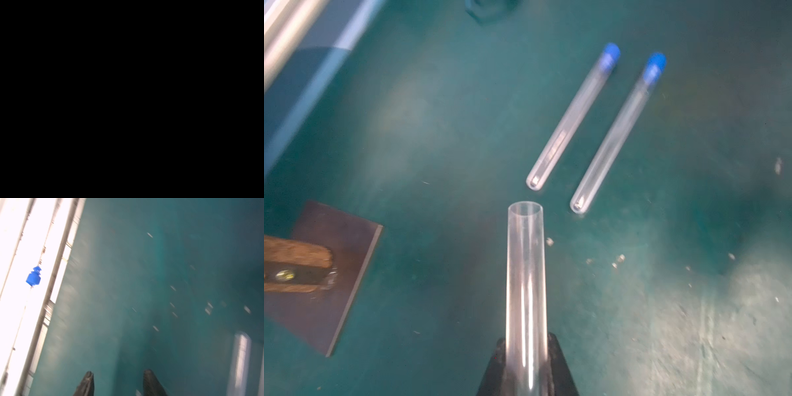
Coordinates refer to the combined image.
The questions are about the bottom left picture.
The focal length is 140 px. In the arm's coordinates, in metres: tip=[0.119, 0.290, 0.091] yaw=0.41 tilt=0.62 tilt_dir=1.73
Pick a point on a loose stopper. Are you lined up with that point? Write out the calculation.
Loose stopper: pixel (34, 277)
Where the gripper would land if lowered straight down: (104, 353)
Error right in the picture: about -0.085 m
Error up in the picture: about 0.084 m
Picture right, in the arm's axes = (cos(yaw), sin(yaw)) = (cos(0.41), sin(0.41)) = (0.917, 0.399)
Picture up, in the arm's axes = (-sin(yaw), cos(yaw)) = (-0.399, 0.917)
Move = error right * picture right + error up * picture up = -0.085 * (0.917, 0.399) + 0.084 * (-0.399, 0.917) = (-0.111, 0.043) m
New position = tip + move = (0.119, 0.290) + (-0.111, 0.043) = (0.008, 0.333) m
Length of the move = sqrt((-0.111)^2 + 0.043^2) = 0.119 m
Lined up (within 0.02 m)? 0.119 >= 0.02, so no
